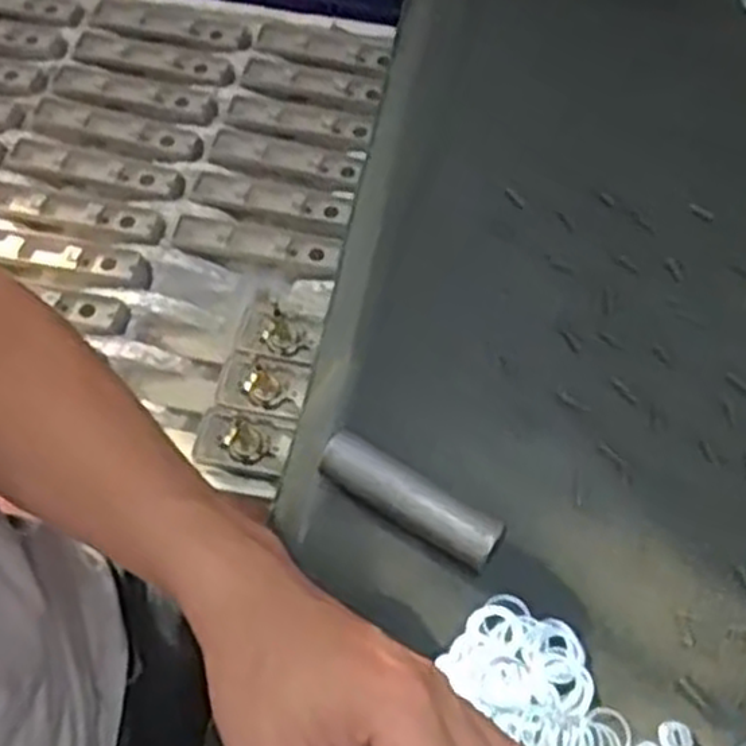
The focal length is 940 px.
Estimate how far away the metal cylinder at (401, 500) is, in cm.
45.1
